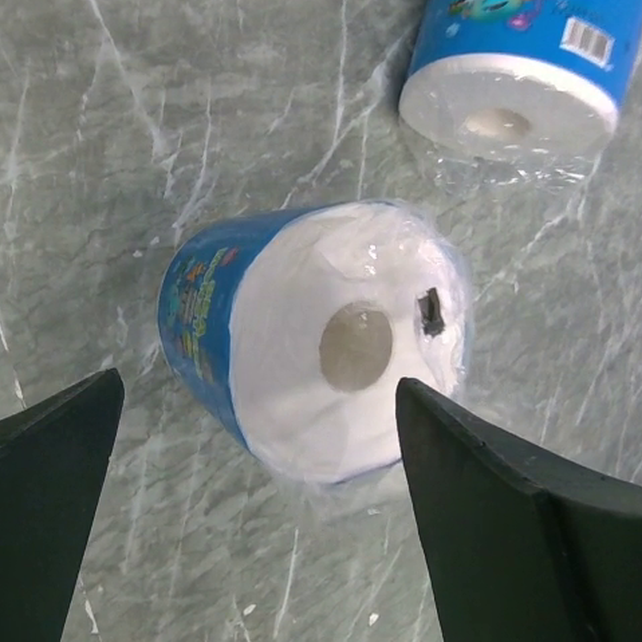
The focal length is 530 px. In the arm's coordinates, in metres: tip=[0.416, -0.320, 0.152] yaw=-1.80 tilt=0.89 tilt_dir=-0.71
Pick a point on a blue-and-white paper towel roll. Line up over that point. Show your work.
Blue-and-white paper towel roll: at (518, 78)
Where the gripper would land: (203, 361)
Offset right in the image ≈ 0.148 m
Offset up in the image ≈ 0.119 m
Image right, in the arm's axes = (cos(yaw), sin(yaw)) = (cos(-1.80), sin(-1.80)) = (-0.227, -0.974)
Image up, in the arm's axes = (-sin(yaw), cos(yaw)) = (0.974, -0.227)
Move = offset right × image right + offset up × image up = 0.148 × (-0.227, -0.974) + 0.119 × (0.974, -0.227) = (0.082, -0.171) m
New position = tip + move = (0.416, -0.320) + (0.082, -0.171) = (0.498, -0.491) m
Distance to move = √(0.082² + (-0.171)²) = 0.190 m
Lined up before moving (within 0.02 m)? 0.190 ≥ 0.02, so no
